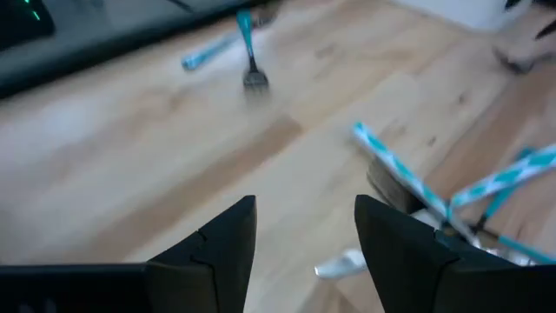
1. How far is it from the fingertips to the teal-and-white handle at (539, 162) (centimeters)? A rough figure will do. Return JSON.
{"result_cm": 22}
